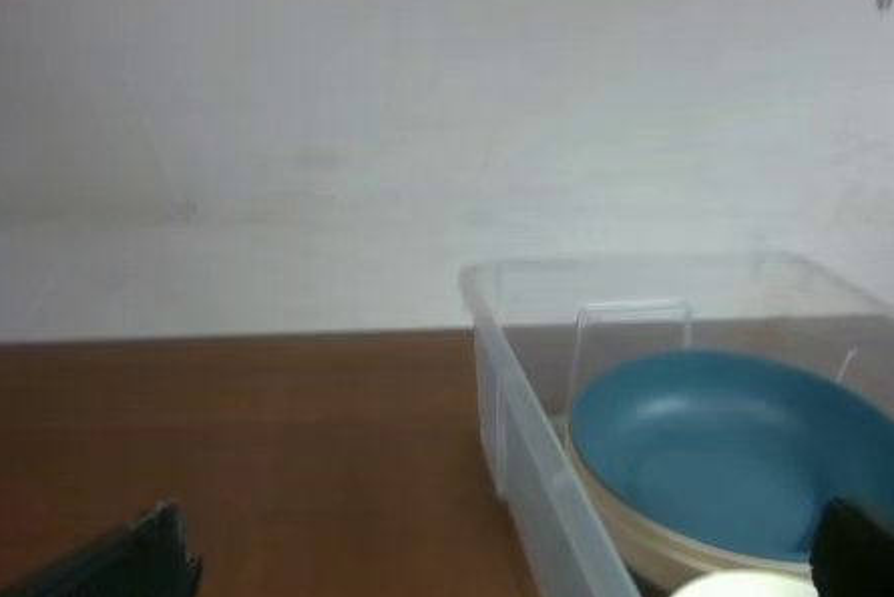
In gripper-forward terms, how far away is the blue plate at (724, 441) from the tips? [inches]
11.8 in

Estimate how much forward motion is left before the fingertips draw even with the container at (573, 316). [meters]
0.363 m

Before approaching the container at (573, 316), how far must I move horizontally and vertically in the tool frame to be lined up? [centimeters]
4.6 cm right and 15.0 cm down

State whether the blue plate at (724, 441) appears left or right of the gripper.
right

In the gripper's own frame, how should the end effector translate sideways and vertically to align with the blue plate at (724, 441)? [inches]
5.9 in right and 8.5 in down

